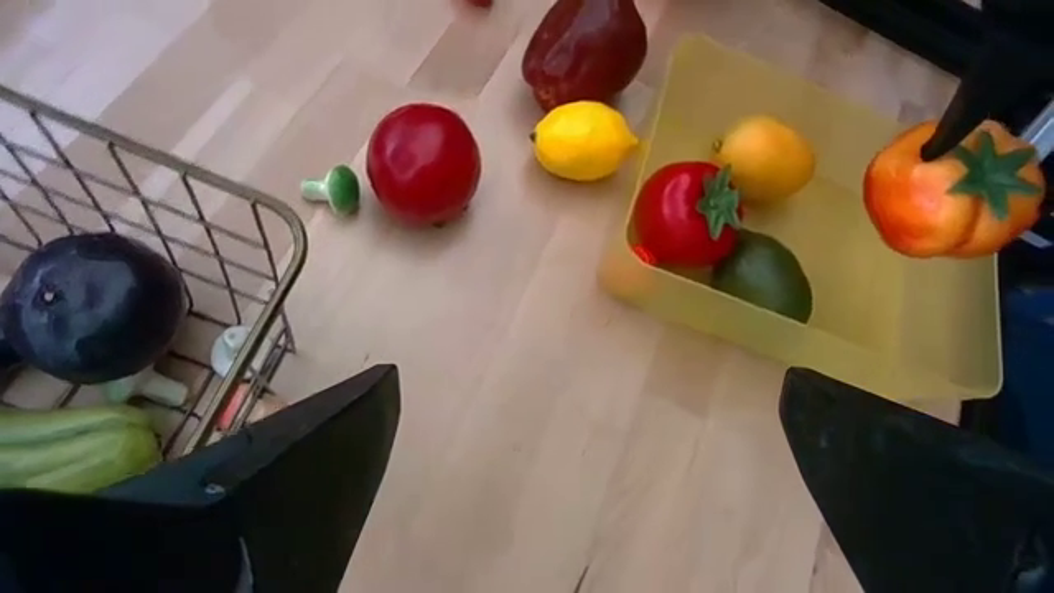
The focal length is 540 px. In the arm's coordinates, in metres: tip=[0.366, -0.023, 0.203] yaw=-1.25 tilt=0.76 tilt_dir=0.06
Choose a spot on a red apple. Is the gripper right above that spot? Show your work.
Red apple: at (424, 158)
Spot straight below the gripper: (463, 470)
Gap right in the picture ~ -0.036 m
Gap up in the picture ~ 0.164 m
Picture right, in the arm's axes = (cos(yaw), sin(yaw)) = (cos(-1.25), sin(-1.25)) = (0.315, -0.949)
Picture up, in the arm's axes = (-sin(yaw), cos(yaw)) = (0.949, 0.315)
Move = gap right * picture right + gap up * picture up = -0.036 * (0.315, -0.949) + 0.164 * (0.949, 0.315) = (0.144, 0.086) m
Goal = tip + move = (0.366, -0.023) + (0.144, 0.086) = (0.510, 0.063) m
Length of the move = sqrt(0.144**2 + 0.086**2) = 0.168 m
Lined up (within 0.02 m)? 0.168 >= 0.02, so no
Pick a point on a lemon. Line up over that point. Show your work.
Lemon: at (585, 139)
Spot straight below the gripper: (463, 470)
Gap right in the picture ~ 0.064 m
Gap up in the picture ~ 0.203 m
Picture right, in the arm's axes = (cos(yaw), sin(yaw)) = (cos(-1.25), sin(-1.25)) = (0.315, -0.949)
Picture up, in the arm's axes = (-sin(yaw), cos(yaw)) = (0.949, 0.315)
Move = gap right * picture right + gap up * picture up = 0.064 * (0.315, -0.949) + 0.203 * (0.949, 0.315) = (0.213, 0.003) m
Goal = tip + move = (0.366, -0.023) + (0.213, 0.003) = (0.579, -0.020) m
Length of the move = sqrt(0.213**2 + 0.003**2) = 0.213 m
Lined up before moving (within 0.02 m)? 0.213 >= 0.02, so no
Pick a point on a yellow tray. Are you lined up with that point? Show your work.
Yellow tray: at (923, 331)
Spot straight below the gripper: (463, 470)
Gap right in the picture ~ 0.331 m
Gap up in the picture ~ 0.101 m
Picture right, in the arm's axes = (cos(yaw), sin(yaw)) = (cos(-1.25), sin(-1.25)) = (0.315, -0.949)
Picture up, in the arm's axes = (-sin(yaw), cos(yaw)) = (0.949, 0.315)
Move = gap right * picture right + gap up * picture up = 0.331 * (0.315, -0.949) + 0.101 * (0.949, 0.315) = (0.200, -0.282) m
Goal = tip + move = (0.366, -0.023) + (0.200, -0.282) = (0.566, -0.305) m
Length of the move = sqrt(0.200**2 + (-0.282)**2) = 0.346 m
Lined up (within 0.02 m)? 0.346 >= 0.02, so no
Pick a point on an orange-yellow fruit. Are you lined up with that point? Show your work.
Orange-yellow fruit: at (766, 157)
Spot straight below the gripper: (463, 470)
Gap right in the picture ~ 0.192 m
Gap up in the picture ~ 0.205 m
Picture right, in the arm's axes = (cos(yaw), sin(yaw)) = (cos(-1.25), sin(-1.25)) = (0.315, -0.949)
Picture up, in the arm's axes = (-sin(yaw), cos(yaw)) = (0.949, 0.315)
Move = gap right * picture right + gap up * picture up = 0.192 * (0.315, -0.949) + 0.205 * (0.949, 0.315) = (0.255, -0.118) m
Goal = tip + move = (0.366, -0.023) + (0.255, -0.118) = (0.621, -0.141) m
Length of the move = sqrt(0.255**2 + (-0.118)**2) = 0.281 m
Lined up (within 0.02 m)? 0.281 >= 0.02, so no
